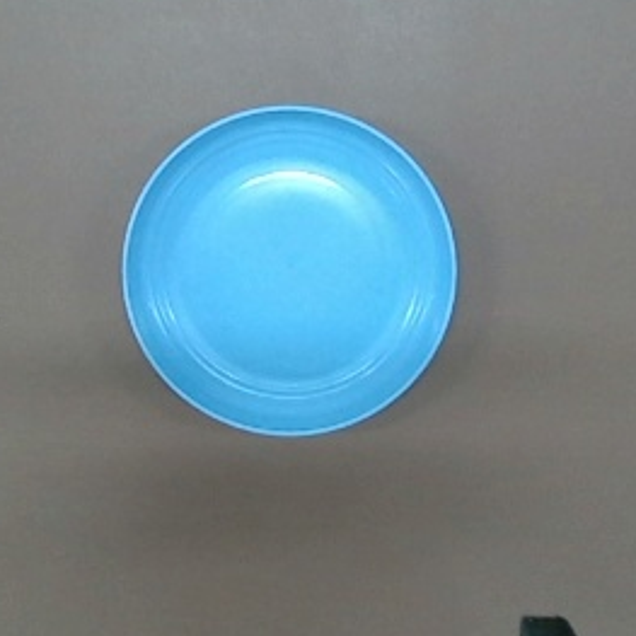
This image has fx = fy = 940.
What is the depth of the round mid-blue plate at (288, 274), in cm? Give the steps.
Physical size ≈ 19.6 cm
Edge pixels: (124, 270), (455, 270)
Size in pixels = 455 - 124 = 331 px
Depth = focal length × physical size / size in pixels = 940 × 19.6 / 331 = 55.7 cm
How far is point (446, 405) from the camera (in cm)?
59.1
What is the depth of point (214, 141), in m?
0.55
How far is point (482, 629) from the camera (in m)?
0.61
